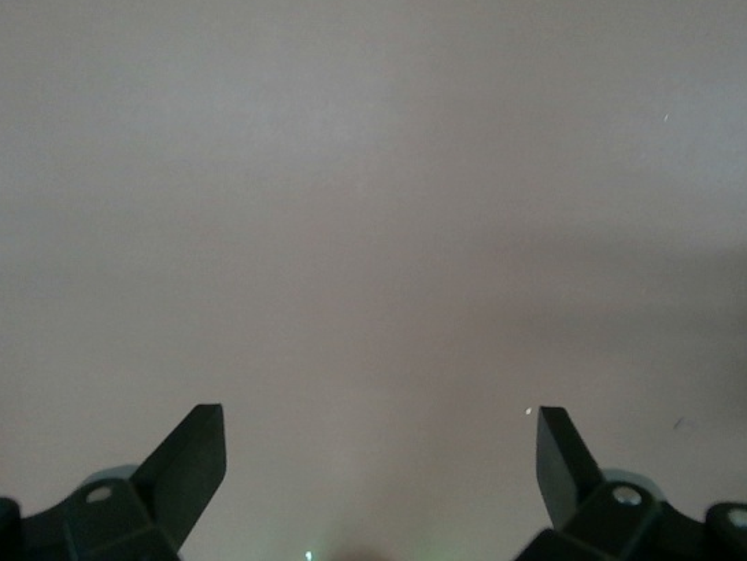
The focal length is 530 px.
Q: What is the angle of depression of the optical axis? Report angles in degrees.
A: 75
